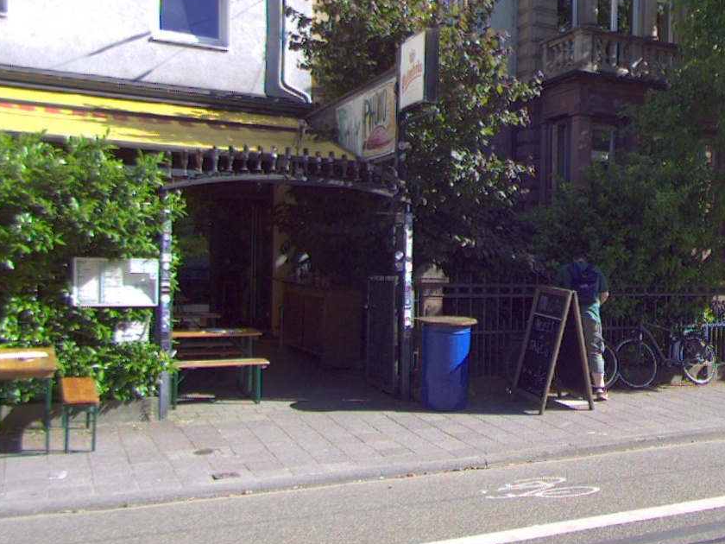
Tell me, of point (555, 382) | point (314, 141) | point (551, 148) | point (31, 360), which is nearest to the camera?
point (31, 360)

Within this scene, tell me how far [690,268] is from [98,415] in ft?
25.8

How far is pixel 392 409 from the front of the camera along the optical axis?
930cm

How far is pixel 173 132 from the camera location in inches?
430

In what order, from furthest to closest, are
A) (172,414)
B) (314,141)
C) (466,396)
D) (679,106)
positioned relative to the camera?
1. (679,106)
2. (314,141)
3. (466,396)
4. (172,414)

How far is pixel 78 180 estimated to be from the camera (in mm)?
8745

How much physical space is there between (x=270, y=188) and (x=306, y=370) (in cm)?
508

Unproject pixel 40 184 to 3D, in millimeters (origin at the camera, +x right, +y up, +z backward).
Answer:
(-2834, 766, -8568)

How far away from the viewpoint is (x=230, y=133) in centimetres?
1169

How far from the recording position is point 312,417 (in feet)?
29.3

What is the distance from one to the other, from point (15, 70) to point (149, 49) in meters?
2.17

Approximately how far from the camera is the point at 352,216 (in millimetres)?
11313

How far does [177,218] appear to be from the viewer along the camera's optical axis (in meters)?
11.1

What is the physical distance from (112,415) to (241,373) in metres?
2.25

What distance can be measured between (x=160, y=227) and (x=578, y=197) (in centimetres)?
542

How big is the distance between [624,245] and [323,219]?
4.04 metres

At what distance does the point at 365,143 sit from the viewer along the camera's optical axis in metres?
11.5

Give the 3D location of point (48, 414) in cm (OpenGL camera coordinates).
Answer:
(-290, -131, -899)

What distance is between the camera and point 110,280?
30.0 ft

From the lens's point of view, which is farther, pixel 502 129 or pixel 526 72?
pixel 502 129

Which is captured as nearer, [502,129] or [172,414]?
[172,414]

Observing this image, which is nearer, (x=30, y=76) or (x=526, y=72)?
(x=526, y=72)

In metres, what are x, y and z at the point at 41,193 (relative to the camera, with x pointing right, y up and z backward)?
(-2.82, 0.68, -8.56)
